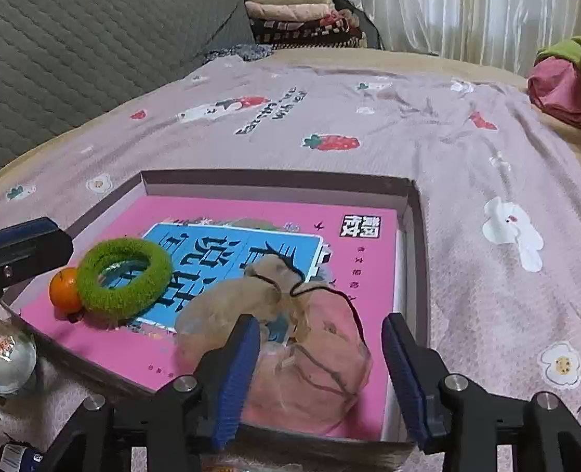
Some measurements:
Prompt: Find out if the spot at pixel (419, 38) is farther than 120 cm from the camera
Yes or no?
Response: Yes

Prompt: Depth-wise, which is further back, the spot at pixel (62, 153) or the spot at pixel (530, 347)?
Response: That's the spot at pixel (62, 153).

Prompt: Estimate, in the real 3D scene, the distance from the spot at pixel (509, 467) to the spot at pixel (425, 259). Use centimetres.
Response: Somewhere around 12.9 cm.

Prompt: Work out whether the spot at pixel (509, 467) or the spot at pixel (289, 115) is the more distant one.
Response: The spot at pixel (289, 115) is more distant.

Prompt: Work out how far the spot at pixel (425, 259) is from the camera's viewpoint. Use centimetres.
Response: That's 17.5 cm.

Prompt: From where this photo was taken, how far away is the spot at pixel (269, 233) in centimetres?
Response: That's 26.2 cm.

